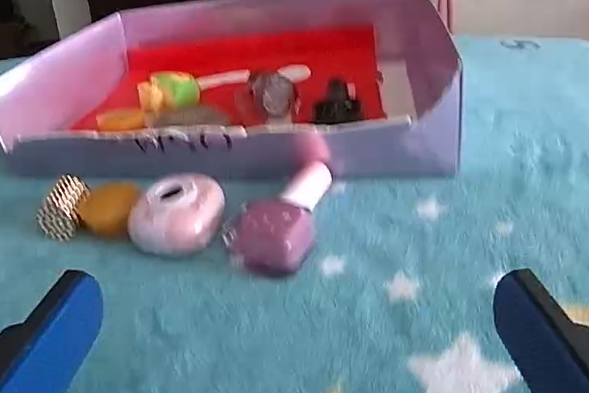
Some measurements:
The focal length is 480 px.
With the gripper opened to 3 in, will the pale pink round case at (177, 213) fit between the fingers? yes
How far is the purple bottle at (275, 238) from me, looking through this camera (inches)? 8.0 in
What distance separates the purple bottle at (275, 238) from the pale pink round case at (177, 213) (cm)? 5.0 cm
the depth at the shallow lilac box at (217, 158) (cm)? 26.8 cm
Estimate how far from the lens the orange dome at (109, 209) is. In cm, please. 23.7 cm
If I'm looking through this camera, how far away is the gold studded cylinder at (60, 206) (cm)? 23.6 cm
